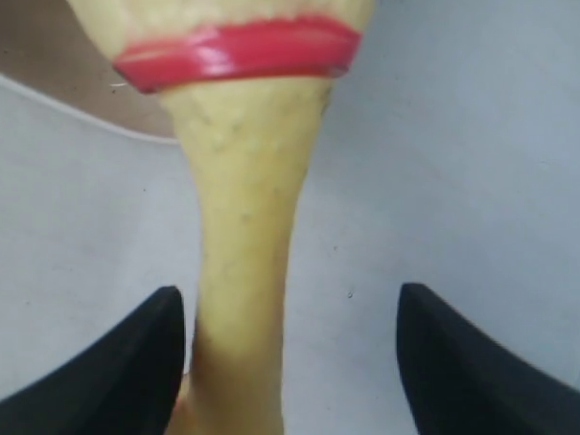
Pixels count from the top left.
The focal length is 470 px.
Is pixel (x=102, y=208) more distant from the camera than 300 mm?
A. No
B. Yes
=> A.
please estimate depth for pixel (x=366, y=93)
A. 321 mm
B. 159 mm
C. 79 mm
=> A.
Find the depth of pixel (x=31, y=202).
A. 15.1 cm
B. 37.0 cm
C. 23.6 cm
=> C.
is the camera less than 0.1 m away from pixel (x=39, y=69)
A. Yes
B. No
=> B.
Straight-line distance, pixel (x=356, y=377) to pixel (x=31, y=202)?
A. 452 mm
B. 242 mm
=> B.
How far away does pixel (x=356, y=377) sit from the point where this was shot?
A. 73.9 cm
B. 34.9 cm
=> B.
